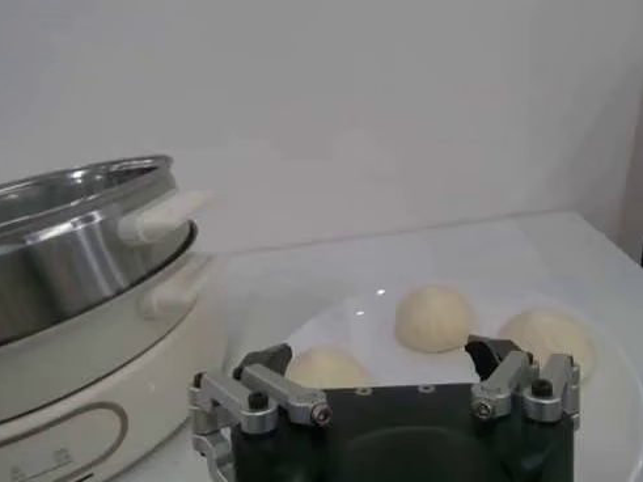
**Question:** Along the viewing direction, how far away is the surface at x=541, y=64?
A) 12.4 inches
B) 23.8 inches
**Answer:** B) 23.8 inches

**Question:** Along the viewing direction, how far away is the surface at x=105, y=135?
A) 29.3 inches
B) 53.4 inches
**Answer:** A) 29.3 inches

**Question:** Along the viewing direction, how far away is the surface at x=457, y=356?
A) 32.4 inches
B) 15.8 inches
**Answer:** B) 15.8 inches

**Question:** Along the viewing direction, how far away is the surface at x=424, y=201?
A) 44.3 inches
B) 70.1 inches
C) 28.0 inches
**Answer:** C) 28.0 inches

